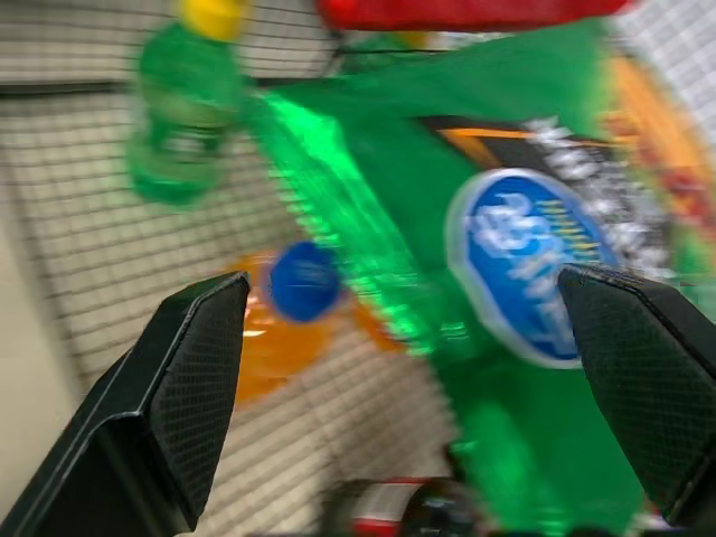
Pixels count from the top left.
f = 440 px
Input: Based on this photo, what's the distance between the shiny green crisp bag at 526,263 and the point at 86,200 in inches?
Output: distance from the shiny green crisp bag at 526,263 to the point at 86,200 is roughly 10.7 in
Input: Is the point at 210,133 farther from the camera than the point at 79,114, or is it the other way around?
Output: As for the point at 210,133 and the point at 79,114, the farther away is the point at 79,114.
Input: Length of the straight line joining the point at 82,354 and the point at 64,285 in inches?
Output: The point at 82,354 and the point at 64,285 are 1.6 in apart.
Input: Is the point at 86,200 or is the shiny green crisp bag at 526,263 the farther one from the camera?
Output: Between the shiny green crisp bag at 526,263 and the point at 86,200, the one that lies farther from the camera is the point at 86,200.
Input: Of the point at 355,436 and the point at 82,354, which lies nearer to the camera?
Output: Comparing the point at 355,436 and the point at 82,354, the smaller distance from the camera belongs to the point at 82,354.
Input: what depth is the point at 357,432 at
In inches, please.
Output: Judging by eye, the point at 357,432 is 12.3 in from the camera.
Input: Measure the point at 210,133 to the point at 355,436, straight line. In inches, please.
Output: Straight-line distance, the point at 210,133 to the point at 355,436: 8.7 in.
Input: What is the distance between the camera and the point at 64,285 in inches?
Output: The distance from the camera to the point at 64,285 is 9.9 in.
